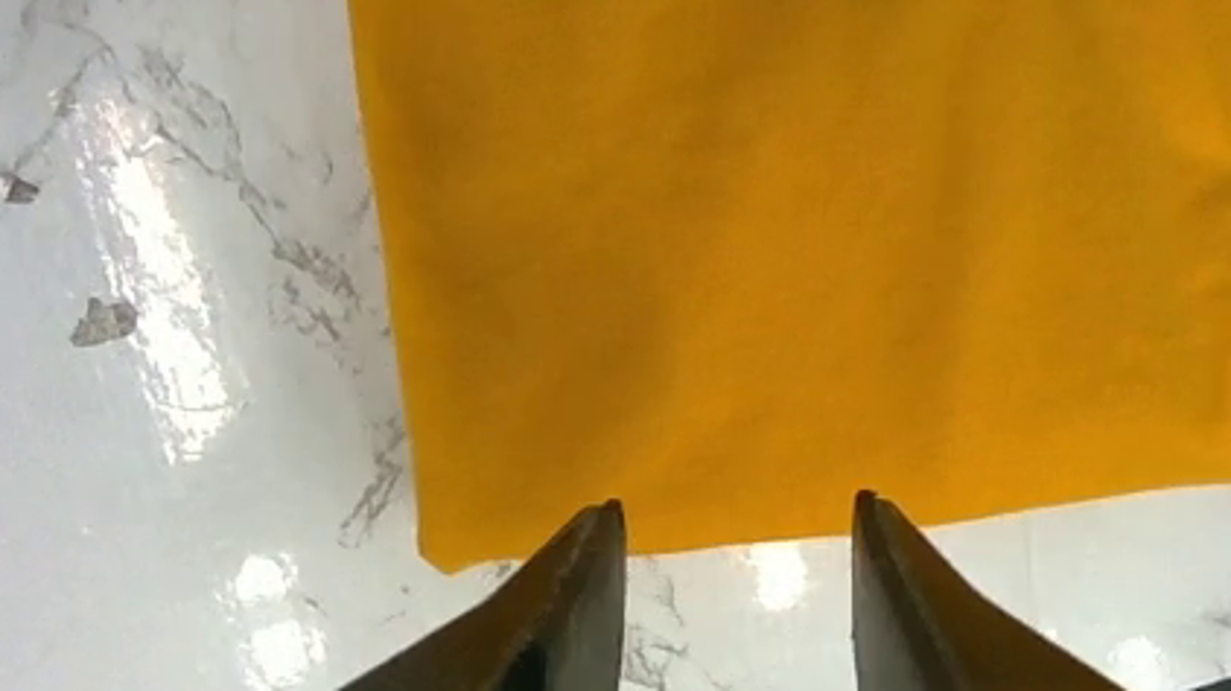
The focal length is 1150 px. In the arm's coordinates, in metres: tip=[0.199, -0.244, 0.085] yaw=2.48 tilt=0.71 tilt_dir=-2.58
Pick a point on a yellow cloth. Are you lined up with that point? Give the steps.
Yellow cloth: at (861, 115)
Where the gripper would land if lowered vertically: (636, 414)
Error right in the picture ≈ 0.042 m
Error up in the picture ≈ 0.053 m
Picture right, in the arm's axes = (cos(yaw), sin(yaw)) = (cos(2.48), sin(2.48)) = (-0.789, 0.614)
Picture up, in the arm's axes = (-sin(yaw), cos(yaw)) = (-0.614, -0.789)
Move = error right × picture right + error up × picture up = 0.042 × (-0.789, 0.614) + 0.053 × (-0.614, -0.789) = (-0.066, -0.016) m
Goal = tip + move = (0.199, -0.244) + (-0.066, -0.016) = (0.133, -0.260) m
Distance to move = √((-0.066)² + (-0.016)²) = 0.068 m
Lined up (within 0.02 m)? 0.068 ≥ 0.02, so no
